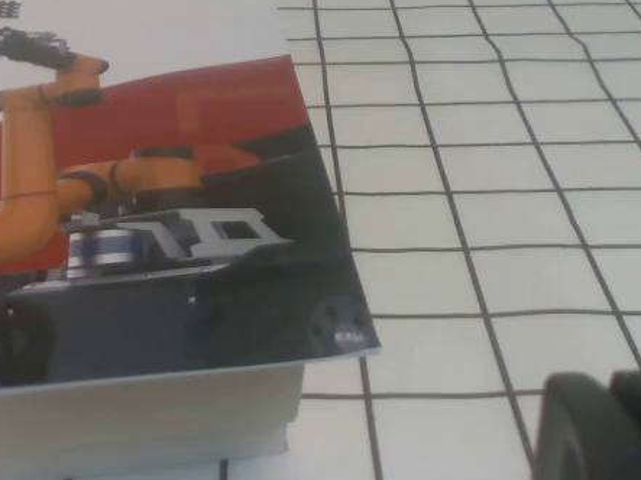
Operator: Straight-line distance, the grid cloth located at (x=512, y=230) to the point located at (x=64, y=200)?
Robot: The distance is about 18.8 centimeters.
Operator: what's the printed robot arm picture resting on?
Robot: a pale block-like stack on the grid surface
Operator: Between the surface at (x=614, y=168) and the point located at (x=64, y=200), which is nearer the lens?
Robot: The point located at (x=64, y=200) is nearer the lens.
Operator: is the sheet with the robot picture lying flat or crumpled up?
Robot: It's lying flat, with its printed side facing up.
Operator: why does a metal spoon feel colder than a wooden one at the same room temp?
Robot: Metal conducts heat away from your hand faster than wood does.
Operator: Quick one: depth of the surface at (x=235, y=237)?
Robot: I'd say 26.6 centimeters.
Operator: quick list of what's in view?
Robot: robot arm print, pale stack under it, white grid-patterned surface, dark gripper tips
